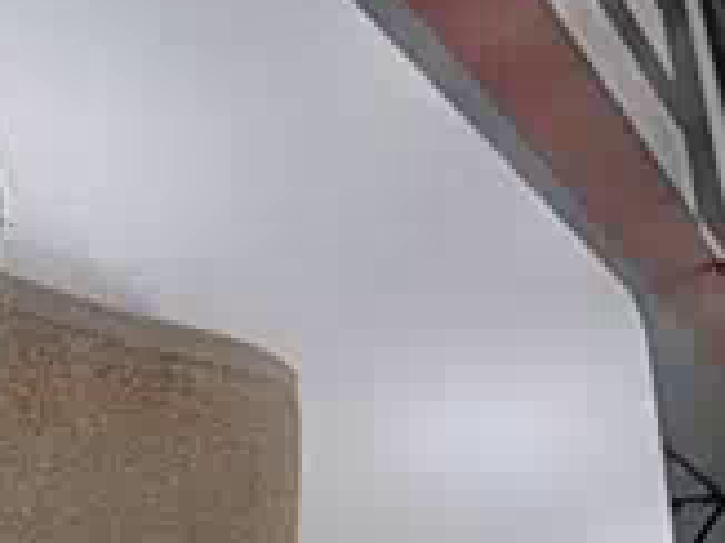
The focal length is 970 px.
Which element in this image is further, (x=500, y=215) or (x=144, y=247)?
(x=500, y=215)

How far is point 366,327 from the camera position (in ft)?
1.365

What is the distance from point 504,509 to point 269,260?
8.03 inches

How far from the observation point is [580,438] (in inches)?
23.71

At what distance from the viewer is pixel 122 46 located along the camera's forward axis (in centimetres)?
32.1

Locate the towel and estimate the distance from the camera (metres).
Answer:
(46,536), 0.222 metres

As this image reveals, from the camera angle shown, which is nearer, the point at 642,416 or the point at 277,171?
the point at 277,171

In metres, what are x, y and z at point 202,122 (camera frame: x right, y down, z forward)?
(-0.059, -0.055, 0.350)

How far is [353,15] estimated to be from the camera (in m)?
0.475

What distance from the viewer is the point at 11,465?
216 mm

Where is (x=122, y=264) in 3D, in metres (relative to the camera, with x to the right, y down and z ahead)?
(-0.075, -0.002, 0.298)

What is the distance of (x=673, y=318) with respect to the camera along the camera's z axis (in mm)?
4237

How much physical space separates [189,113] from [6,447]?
0.162 meters

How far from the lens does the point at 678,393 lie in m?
3.988

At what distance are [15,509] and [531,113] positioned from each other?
3191mm

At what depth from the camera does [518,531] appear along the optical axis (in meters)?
0.496

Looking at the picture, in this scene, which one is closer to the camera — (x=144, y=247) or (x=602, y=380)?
(x=144, y=247)

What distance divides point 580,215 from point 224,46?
3195mm
